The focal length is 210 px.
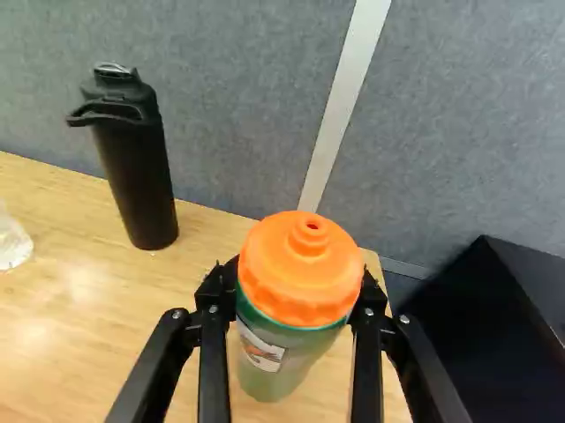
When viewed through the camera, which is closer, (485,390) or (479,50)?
(479,50)

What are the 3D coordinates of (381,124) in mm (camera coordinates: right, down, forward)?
(142, -150, 330)

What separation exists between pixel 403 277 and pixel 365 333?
50.1 cm

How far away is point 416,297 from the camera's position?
552 mm

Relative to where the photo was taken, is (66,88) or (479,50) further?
(66,88)

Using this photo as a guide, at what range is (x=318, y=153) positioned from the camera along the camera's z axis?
35.8 centimetres

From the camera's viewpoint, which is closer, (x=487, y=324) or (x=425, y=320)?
(x=487, y=324)

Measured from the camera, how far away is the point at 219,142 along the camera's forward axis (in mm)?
387

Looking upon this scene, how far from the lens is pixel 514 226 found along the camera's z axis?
0.404 metres

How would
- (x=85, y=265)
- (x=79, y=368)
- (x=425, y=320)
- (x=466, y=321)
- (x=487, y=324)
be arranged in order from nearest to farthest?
(x=79, y=368) < (x=85, y=265) < (x=487, y=324) < (x=466, y=321) < (x=425, y=320)

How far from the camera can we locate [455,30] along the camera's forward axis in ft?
0.819

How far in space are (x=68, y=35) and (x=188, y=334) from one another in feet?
1.652

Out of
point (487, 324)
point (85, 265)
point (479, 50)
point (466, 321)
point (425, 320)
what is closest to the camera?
point (479, 50)

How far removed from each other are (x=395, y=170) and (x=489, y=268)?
246 mm

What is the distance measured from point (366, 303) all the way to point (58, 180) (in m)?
0.609

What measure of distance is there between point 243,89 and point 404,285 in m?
0.582

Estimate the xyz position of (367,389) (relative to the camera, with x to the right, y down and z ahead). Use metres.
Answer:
(0.032, 0.070, 0.086)

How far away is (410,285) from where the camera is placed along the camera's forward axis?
55.5 cm

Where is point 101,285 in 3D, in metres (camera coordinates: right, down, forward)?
(-0.259, 0.090, 0.284)

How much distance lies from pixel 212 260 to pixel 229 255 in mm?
30

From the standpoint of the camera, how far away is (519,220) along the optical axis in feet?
1.298

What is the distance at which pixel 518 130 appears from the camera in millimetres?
306

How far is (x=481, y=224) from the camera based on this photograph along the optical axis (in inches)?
16.27
